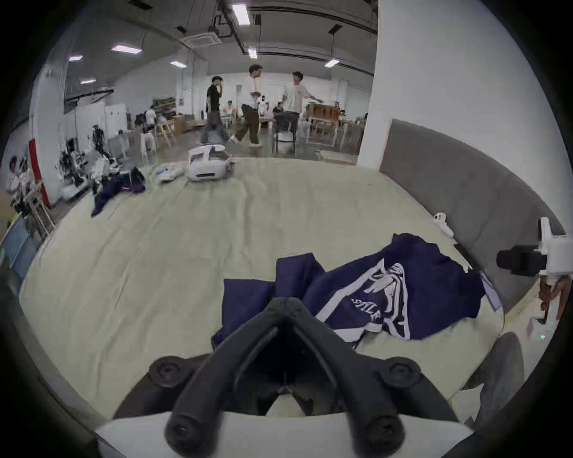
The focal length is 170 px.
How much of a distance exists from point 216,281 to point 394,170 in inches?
42.19

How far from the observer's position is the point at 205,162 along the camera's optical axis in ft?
1.922

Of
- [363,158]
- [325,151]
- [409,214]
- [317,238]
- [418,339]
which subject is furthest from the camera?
[325,151]

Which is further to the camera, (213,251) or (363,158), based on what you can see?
(363,158)

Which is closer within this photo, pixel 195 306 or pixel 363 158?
pixel 195 306

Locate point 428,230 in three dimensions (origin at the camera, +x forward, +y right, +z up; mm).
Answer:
(498, 537, -5)

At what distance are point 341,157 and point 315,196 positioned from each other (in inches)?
115.79

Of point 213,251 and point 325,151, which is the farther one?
point 325,151

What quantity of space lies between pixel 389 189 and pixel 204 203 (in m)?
0.836

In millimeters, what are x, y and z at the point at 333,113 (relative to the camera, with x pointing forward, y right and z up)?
(3357, 1114, 2783)

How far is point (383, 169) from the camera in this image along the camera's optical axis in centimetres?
96.0

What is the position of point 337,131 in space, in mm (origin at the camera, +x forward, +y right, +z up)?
(3955, 1365, 2646)

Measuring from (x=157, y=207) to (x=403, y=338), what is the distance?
0.726 m

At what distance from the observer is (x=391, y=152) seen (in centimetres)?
86.2

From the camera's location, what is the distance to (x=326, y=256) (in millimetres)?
367

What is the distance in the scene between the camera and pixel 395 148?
81.8cm

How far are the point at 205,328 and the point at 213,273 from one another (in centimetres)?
11.0

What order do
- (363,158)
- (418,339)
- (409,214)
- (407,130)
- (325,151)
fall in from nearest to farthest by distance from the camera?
(418,339)
(409,214)
(407,130)
(363,158)
(325,151)

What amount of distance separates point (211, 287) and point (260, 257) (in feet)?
0.381

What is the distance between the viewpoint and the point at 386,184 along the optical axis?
0.814 meters

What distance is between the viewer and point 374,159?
1160mm

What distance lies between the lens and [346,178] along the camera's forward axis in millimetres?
768

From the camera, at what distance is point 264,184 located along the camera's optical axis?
24.41 inches
